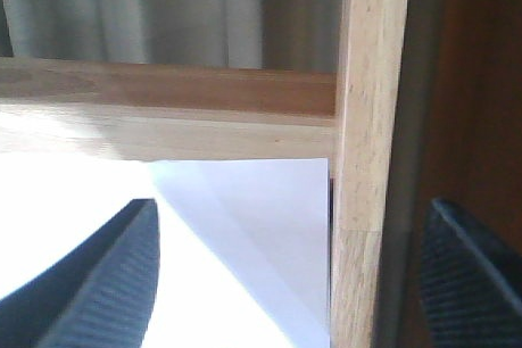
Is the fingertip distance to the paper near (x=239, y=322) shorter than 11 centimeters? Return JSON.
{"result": true}
